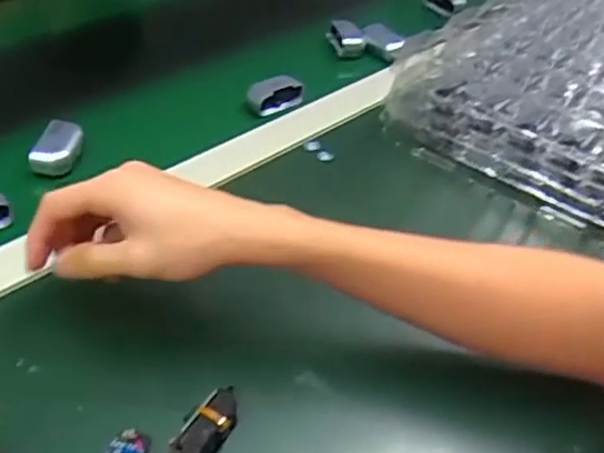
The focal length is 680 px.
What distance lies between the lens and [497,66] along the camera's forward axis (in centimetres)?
66.5

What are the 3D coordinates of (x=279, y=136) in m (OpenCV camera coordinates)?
(-0.022, -0.083, 0.627)

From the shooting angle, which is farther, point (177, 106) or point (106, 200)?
point (177, 106)

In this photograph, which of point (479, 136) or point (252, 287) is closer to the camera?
point (252, 287)

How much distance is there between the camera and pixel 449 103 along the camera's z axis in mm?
635

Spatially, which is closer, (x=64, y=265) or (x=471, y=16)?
(x=64, y=265)

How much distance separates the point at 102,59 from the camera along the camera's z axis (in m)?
0.874

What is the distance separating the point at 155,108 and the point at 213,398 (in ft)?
1.443

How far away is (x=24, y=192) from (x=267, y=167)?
20.7 centimetres

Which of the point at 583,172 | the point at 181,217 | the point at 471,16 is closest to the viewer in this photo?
the point at 181,217

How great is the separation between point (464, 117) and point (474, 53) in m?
0.086

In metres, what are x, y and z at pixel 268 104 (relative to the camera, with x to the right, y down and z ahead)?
(-0.034, -0.119, 0.666)

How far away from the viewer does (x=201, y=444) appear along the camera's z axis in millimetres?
360

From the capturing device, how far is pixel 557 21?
0.784 metres

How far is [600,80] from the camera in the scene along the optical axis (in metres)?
0.680

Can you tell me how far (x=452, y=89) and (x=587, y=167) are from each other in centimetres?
13.5

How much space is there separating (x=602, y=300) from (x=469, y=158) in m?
0.235

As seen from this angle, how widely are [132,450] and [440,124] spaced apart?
413 millimetres

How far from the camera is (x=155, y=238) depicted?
37.4cm

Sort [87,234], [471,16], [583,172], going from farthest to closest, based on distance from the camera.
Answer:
[471,16]
[583,172]
[87,234]

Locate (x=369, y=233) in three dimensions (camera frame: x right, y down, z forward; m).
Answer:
(0.039, 0.004, 0.409)

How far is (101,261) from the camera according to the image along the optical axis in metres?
0.386

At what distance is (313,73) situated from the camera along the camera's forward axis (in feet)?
2.555
